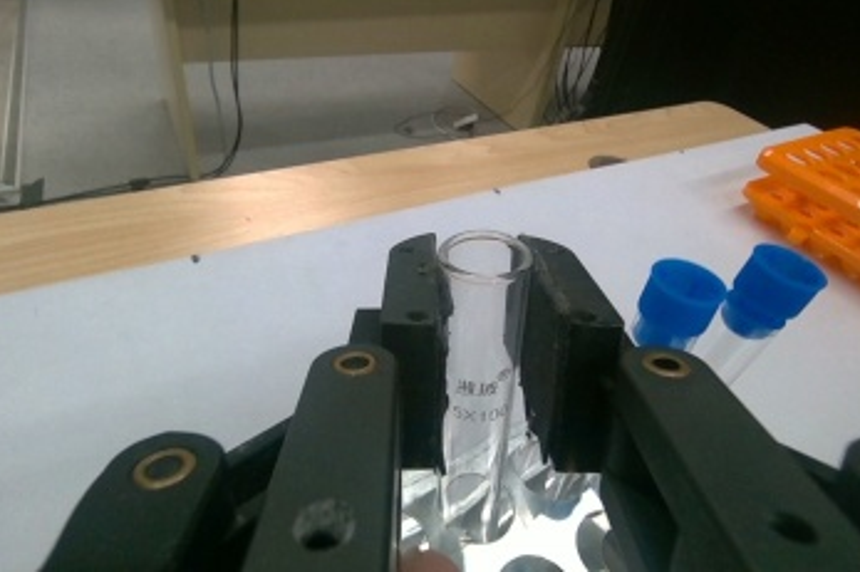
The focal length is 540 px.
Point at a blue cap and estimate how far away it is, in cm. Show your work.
Position in the image: (781, 281)
Endpoints: (733, 329), (799, 256)
Size in pixels = √((799 − 733)² + (329 − 256)²) = 98 px
Real size ≈ 2.2 cm
Depth = focal length × real size / size in pixels = 540 × 2.2 / 98 = 12.1 cm
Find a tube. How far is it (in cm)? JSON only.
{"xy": [484, 258], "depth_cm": 10.5}
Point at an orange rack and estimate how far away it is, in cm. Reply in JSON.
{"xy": [831, 194], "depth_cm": 33.8}
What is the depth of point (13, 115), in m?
1.69
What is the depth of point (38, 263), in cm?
29.7
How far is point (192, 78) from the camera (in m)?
1.45
